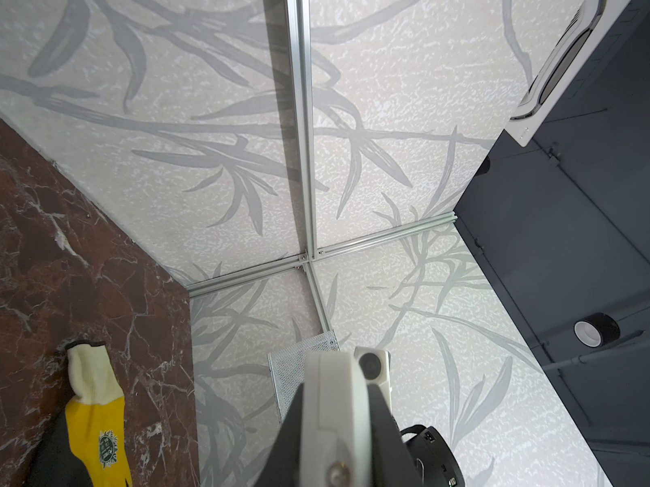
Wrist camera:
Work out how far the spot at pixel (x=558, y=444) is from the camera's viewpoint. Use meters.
Close to 0.676m.
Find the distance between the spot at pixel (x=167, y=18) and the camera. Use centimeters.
Its depth is about 36.4cm.
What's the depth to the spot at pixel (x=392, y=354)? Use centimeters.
Approximately 79.0cm.
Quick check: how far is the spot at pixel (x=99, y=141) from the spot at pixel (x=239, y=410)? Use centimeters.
Just about 64.1cm.
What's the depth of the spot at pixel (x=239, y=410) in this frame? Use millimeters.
Depth: 737mm.
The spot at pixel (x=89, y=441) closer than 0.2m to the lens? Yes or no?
no
